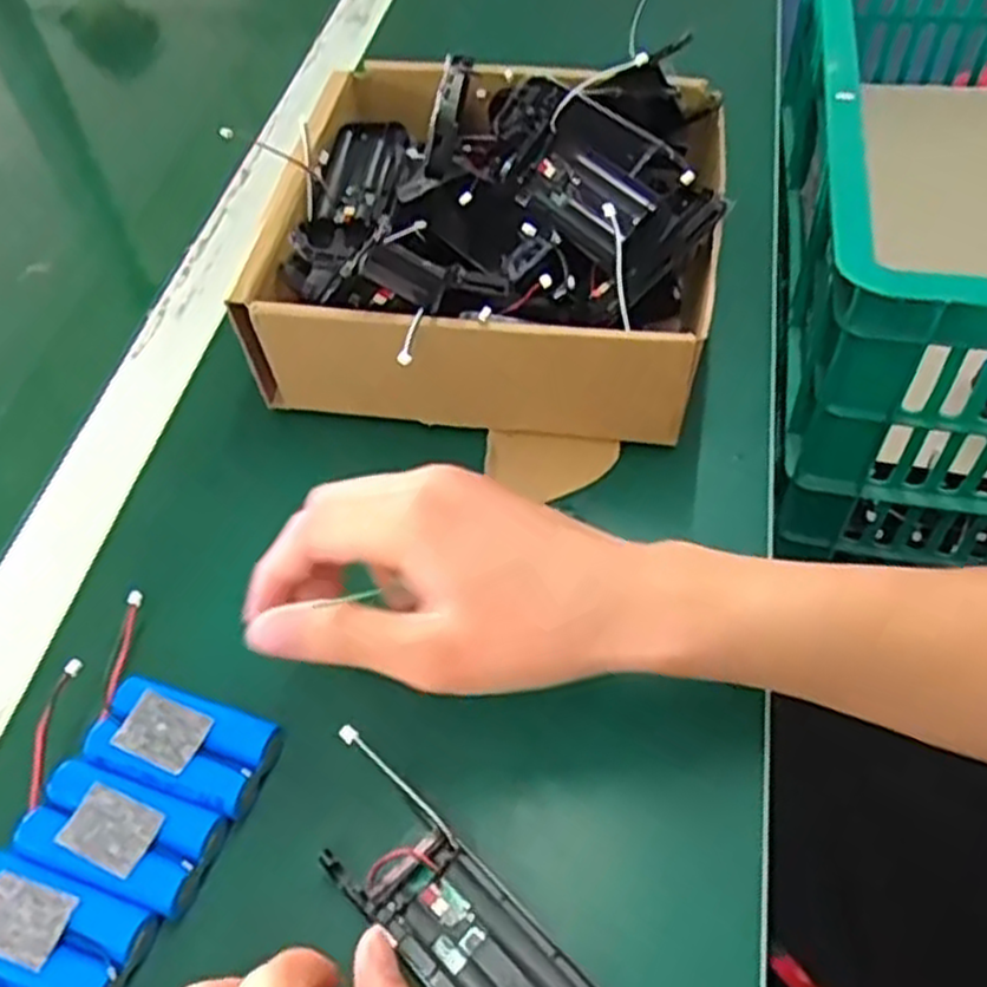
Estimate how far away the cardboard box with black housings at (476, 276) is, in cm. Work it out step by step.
Endpoints: (231, 288), (715, 285)
Physical size ≈ 24.8 cm
Size in the image = √((715 − 231)² + (288 − 285)²) = 484 px
Focal length ≈ 900 px
Depth = focal length × physical size / size in the image = 900 × 24.8 / 484 = 46.1 cm
